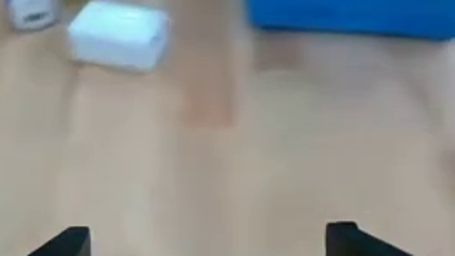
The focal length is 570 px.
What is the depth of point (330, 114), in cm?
29.8
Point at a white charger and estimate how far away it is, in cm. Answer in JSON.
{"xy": [117, 32], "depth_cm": 31.5}
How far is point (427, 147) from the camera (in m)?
0.280
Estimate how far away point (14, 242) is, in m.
0.241
